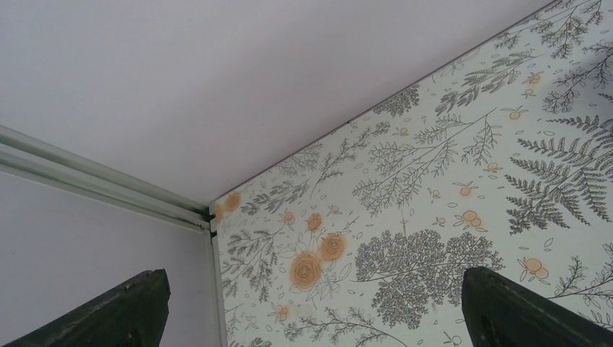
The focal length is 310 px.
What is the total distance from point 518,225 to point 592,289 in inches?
2.43

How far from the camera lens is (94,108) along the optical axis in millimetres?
313

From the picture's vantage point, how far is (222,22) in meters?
0.28

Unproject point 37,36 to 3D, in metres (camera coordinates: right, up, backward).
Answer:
(-0.212, 0.107, -0.243)

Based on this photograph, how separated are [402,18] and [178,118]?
10.27 inches

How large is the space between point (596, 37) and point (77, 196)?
1.827 feet

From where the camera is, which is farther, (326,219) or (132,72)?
(326,219)

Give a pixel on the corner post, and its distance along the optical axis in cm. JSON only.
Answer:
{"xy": [216, 278], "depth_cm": 42.4}

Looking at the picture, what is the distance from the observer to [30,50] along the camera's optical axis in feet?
0.82

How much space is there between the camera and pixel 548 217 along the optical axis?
25.4cm

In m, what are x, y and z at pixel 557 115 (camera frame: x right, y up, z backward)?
(0.226, 0.052, -0.280)

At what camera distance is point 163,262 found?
406 millimetres

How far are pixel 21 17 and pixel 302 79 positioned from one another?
23.8cm

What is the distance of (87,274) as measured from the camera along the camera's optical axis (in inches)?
12.64

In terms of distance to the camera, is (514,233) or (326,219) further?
(326,219)

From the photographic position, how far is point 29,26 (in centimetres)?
23.6

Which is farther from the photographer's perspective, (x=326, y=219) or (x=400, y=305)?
(x=326, y=219)

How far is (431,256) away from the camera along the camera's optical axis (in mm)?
288
